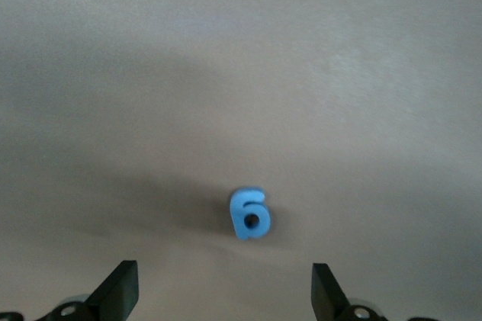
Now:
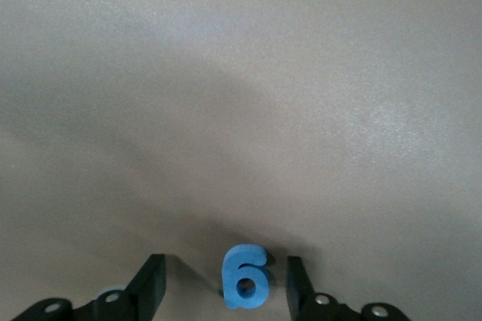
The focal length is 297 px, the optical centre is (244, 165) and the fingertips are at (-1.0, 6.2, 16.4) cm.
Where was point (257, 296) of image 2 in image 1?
[262, 226]
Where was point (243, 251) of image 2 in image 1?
[245, 193]
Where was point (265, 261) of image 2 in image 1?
[263, 198]
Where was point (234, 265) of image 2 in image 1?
[239, 204]
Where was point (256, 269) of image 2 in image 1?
[258, 205]
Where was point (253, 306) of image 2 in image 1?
[260, 236]
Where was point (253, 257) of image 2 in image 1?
[254, 196]
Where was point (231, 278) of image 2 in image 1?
[238, 215]
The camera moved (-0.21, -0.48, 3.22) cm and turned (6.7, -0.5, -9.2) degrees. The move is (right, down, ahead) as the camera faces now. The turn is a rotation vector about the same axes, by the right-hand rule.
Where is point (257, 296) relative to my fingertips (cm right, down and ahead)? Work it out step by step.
Match in image 1: (262, 226)
Lens distortion: small
Without the rotation = (262, 226) rotated by (-6.7, 0.5, 9.2) degrees = (252, 266)
Parallax in y = 266 - 296 = -30 px
Pixels from centre = 266 - 165 = 101 px
Depth = (focal length × move down - pixels from centre × move ahead) / parallax = (297 × (-0.48) - 101 × 3.22) / (-30) = (-142.56 - 325.22) / (-30) = -467.78 / (-30) = 15.6 cm
Right of the camera = (x - centre x) × depth / focal length = (257 - 244) × 15.6 / 297 = 0.7 cm
Down from the camera = (y - centre y) × depth / focal length = (296 - 165) × 15.6 / 297 = 6.9 cm
Offset = (right, down, depth) - fingertips = (0.7, 6.9, 15.6) - (-1.0, 6.2, 16.4) = (1.7, 0.7, -0.8) cm
Between the fingers? yes
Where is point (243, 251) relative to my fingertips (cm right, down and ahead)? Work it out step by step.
Match in image 1: (245, 193)
Lens distortion: small
Without the rotation = (245, 193) rotated by (-6.7, 0.5, 9.2) degrees = (240, 228)
Parallax in y = 228 - 251 = -23 px
Pixels from centre = 228 - 165 = 63 px
Depth = (focal length × move down - pixels from centre × move ahead) / parallax = (297 × (-0.48) - 63 × 3.22) / (-23) = (-142.56 - 202.86) / (-23) = -345.42 / (-23) = 15.0 cm
Right of the camera = (x - centre x) × depth / focal length = (243 - 244) × 15.0 / 297 = -0.1 cm
Down from the camera = (y - centre y) × depth / focal length = (251 - 165) × 15.0 / 297 = 4.3 cm
Offset = (right, down, depth) - fingertips = (-0.1, 4.3, 15.0) - (-1.0, 6.2, 16.4) = (0.9, -1.9, -1.4) cm
Between the fingers? no
